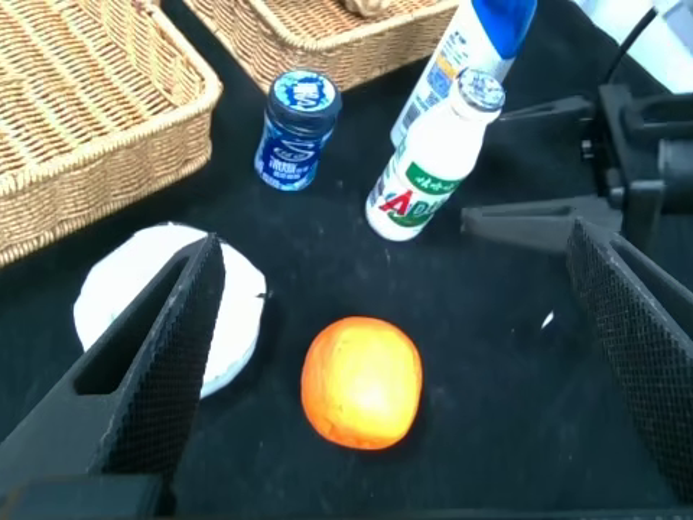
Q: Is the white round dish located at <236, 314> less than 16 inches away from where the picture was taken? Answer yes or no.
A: Yes
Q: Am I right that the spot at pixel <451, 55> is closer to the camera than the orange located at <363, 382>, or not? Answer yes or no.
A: No
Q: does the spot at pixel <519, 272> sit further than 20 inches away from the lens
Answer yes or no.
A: No
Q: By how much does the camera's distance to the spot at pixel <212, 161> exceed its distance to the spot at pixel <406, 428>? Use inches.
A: 4.1
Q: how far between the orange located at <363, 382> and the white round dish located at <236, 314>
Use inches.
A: 3.4
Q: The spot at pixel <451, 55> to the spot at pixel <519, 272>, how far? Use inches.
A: 7.5
